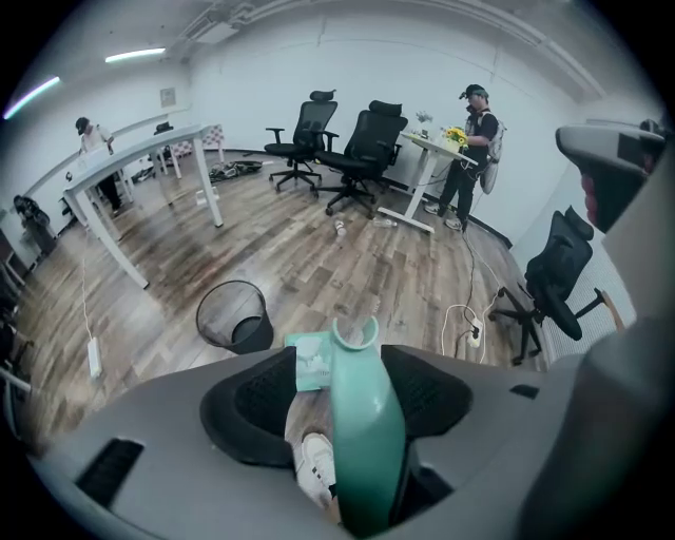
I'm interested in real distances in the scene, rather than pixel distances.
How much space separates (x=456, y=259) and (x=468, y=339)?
0.78m

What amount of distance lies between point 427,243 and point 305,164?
161.2 centimetres

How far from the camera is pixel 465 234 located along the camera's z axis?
168.6 centimetres

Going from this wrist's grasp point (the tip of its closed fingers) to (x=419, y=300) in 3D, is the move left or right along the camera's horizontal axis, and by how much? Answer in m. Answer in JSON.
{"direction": "right", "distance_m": 0.493}

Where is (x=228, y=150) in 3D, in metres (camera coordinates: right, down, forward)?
(-2.923, -3.210, 3.187)

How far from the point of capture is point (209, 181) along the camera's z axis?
83.8cm

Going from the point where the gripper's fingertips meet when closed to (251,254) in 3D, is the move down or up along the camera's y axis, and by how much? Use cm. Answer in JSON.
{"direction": "up", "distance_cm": 14.8}

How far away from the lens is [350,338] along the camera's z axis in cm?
70.4

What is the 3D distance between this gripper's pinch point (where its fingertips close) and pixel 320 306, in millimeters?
696

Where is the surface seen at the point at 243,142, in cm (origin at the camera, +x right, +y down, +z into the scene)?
(-226.1, -304.9, 289.9)

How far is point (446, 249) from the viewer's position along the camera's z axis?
134.7 centimetres

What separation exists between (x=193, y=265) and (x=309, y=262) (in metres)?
0.76

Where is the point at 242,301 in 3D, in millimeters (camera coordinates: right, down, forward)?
(-420, 139, 637)

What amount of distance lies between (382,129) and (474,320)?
1846mm

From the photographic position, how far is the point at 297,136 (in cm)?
160.5

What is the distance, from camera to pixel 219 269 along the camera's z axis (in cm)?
83.1

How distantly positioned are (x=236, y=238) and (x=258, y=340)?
0.84 meters

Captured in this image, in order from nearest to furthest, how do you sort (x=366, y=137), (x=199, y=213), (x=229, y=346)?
(x=229, y=346) < (x=199, y=213) < (x=366, y=137)

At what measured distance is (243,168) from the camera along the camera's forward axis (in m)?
1.87

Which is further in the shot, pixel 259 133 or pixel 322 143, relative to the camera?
pixel 259 133

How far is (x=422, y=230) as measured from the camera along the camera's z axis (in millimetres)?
1499

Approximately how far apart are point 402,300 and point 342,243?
0.57 metres

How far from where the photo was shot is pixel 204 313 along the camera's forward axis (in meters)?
0.44

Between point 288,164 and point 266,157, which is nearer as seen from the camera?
point 288,164

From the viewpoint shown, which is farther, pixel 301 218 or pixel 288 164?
pixel 288 164

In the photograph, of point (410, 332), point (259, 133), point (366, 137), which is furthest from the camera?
point (259, 133)

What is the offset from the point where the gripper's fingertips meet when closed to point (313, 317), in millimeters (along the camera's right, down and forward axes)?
(-121, 179, 631)
